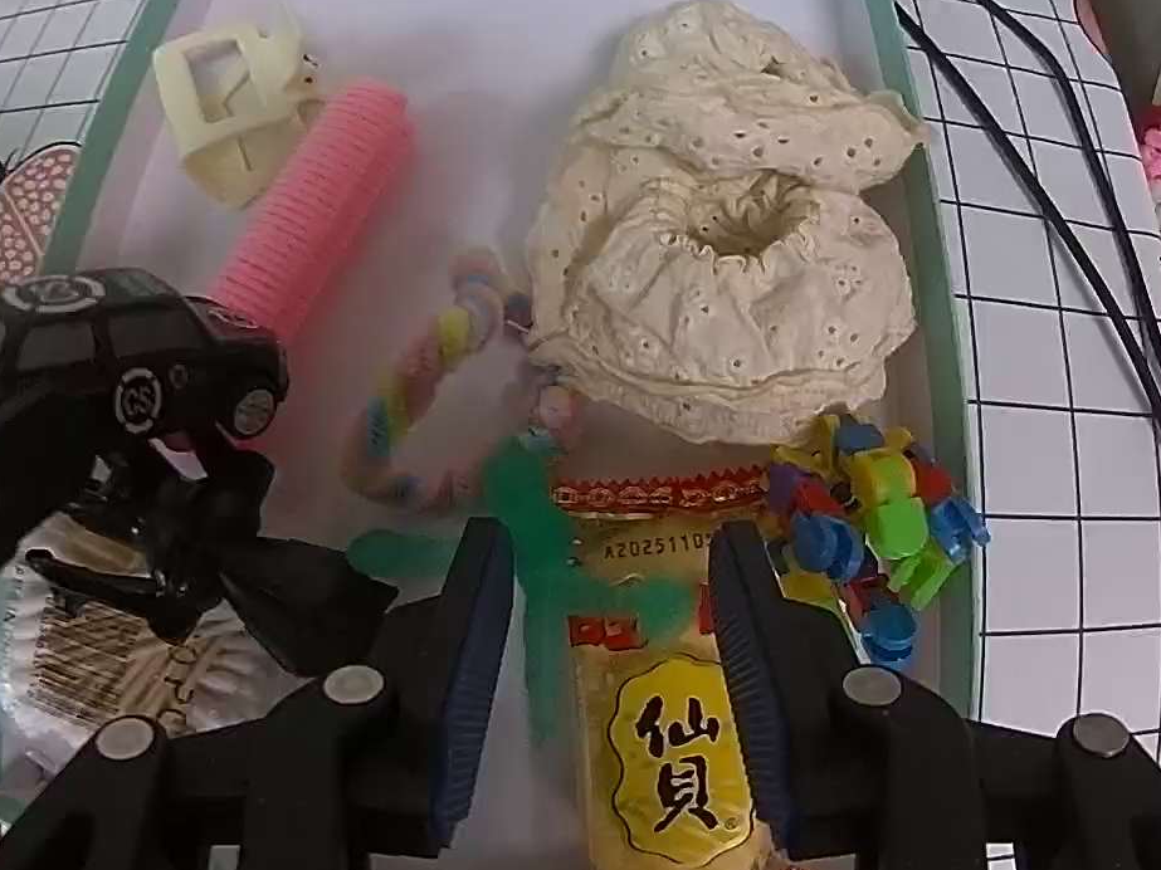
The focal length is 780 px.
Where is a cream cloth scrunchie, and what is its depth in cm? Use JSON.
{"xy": [717, 275], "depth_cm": 15.6}
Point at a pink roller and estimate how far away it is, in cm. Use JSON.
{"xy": [306, 225], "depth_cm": 18.0}
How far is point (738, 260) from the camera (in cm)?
15.8
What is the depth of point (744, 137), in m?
0.151
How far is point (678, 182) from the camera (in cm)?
17.2
